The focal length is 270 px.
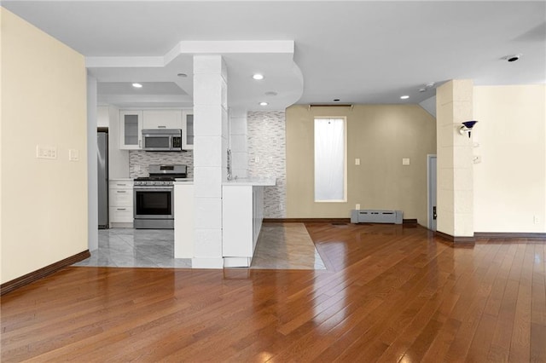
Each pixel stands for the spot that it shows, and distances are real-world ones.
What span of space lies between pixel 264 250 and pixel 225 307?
1.56m

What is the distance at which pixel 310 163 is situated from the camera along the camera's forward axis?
5.74 metres

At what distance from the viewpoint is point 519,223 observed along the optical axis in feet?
14.1

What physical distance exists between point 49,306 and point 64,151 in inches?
65.1

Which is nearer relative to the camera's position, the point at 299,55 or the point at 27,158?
the point at 27,158

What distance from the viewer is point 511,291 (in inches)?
91.7

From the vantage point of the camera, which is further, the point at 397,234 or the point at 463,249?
the point at 397,234

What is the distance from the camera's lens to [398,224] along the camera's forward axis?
5477 millimetres

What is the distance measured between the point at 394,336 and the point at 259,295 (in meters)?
1.03

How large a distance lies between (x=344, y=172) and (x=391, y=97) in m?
1.69

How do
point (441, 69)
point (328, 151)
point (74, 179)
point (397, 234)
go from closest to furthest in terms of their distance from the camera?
point (74, 179), point (441, 69), point (397, 234), point (328, 151)

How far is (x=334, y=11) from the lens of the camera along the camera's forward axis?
2.33 meters

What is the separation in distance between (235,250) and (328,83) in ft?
9.52

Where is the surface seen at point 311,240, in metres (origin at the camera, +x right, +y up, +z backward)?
(0.59, -0.91, -4.18)

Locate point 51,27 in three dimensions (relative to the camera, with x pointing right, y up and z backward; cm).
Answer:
(-211, 147, -261)

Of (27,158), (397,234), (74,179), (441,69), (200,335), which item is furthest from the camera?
(397,234)

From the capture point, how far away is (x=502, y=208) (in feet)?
14.1

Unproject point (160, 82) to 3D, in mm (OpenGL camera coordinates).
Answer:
(-1679, 1487, -4090)

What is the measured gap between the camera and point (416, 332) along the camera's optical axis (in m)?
1.72

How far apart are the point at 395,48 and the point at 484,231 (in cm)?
328

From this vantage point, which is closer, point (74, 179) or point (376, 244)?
point (74, 179)

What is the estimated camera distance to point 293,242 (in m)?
4.05

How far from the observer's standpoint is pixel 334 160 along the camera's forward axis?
231 inches
